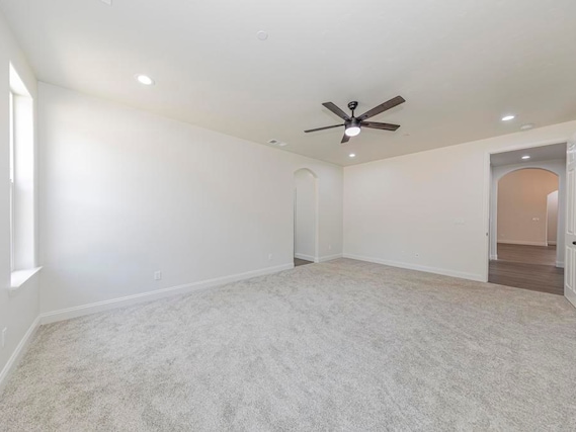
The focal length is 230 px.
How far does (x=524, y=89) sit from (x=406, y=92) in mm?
1301

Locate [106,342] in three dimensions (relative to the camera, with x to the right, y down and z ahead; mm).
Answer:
(-1801, 1254, 2243)

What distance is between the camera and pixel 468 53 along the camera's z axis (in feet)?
6.91

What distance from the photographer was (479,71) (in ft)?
7.76

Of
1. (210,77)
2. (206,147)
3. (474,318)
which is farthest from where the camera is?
(206,147)

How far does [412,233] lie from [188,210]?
4897 millimetres

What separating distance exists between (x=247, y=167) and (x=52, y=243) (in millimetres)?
3003

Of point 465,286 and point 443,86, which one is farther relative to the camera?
point 465,286

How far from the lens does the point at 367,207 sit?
6354 millimetres

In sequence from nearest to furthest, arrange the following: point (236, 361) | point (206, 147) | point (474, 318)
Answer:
point (236, 361) < point (474, 318) < point (206, 147)

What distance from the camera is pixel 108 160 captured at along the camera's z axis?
2.98m

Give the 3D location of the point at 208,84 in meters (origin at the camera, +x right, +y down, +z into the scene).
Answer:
(-0.89, -1.46, 2.55)

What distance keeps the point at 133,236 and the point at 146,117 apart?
1708 mm

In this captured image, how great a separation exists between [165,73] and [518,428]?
12.9ft

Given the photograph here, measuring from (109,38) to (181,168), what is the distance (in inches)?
74.7

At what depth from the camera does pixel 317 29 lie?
71.8 inches

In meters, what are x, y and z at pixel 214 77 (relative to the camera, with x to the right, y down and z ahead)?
(-0.78, -1.45, 2.42)

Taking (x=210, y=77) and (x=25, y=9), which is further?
(x=210, y=77)

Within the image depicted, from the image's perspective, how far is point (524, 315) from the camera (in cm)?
305

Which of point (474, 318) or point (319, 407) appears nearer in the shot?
point (319, 407)

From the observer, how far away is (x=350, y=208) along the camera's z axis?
6716 millimetres

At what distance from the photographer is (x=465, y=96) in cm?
286

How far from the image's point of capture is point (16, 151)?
2.30 meters
